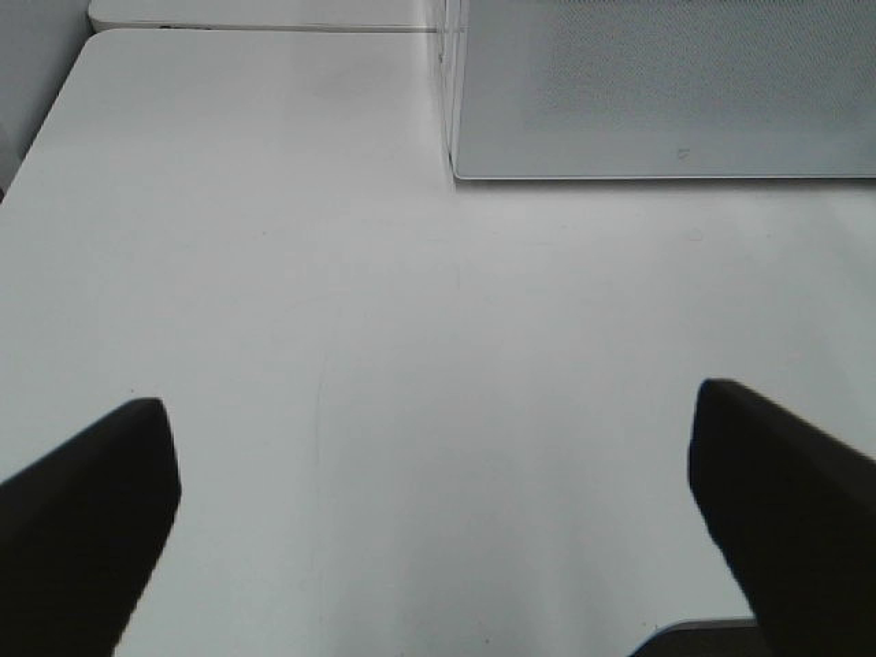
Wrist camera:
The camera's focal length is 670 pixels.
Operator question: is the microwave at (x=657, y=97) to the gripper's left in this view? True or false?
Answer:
false
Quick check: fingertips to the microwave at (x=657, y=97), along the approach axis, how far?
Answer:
395 mm
